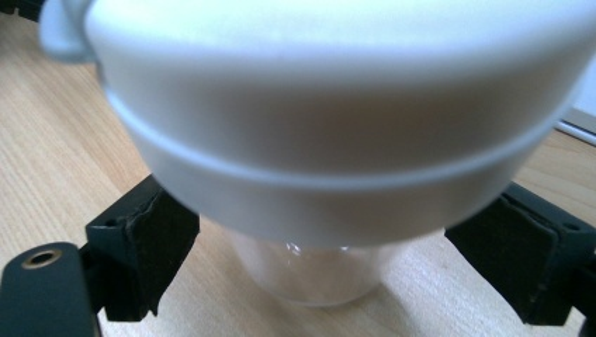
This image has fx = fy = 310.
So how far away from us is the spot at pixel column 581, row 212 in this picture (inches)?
5.6 in
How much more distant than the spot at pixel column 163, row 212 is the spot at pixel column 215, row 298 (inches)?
2.1 in
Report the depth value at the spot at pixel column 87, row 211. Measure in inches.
6.0 in
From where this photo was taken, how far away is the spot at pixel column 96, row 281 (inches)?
2.4 in
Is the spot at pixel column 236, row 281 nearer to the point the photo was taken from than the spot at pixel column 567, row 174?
yes
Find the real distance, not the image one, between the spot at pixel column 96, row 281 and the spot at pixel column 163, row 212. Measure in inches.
0.7 in
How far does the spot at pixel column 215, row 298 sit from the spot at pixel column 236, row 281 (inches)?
0.4 in
